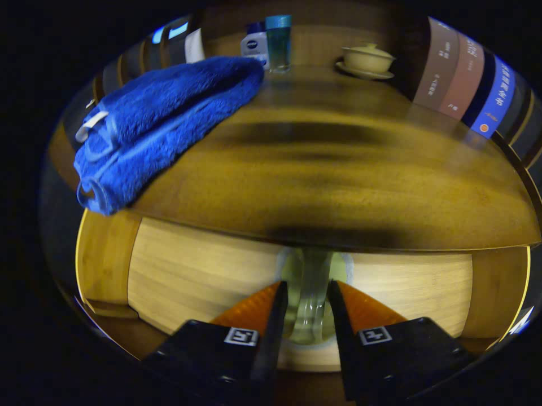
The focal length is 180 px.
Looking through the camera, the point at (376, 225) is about 7.0 centimetres away.
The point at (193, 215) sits 8.9 centimetres from the camera.
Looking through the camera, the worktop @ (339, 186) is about 8.5 centimetres away.
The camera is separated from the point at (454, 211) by 6.4 centimetres.
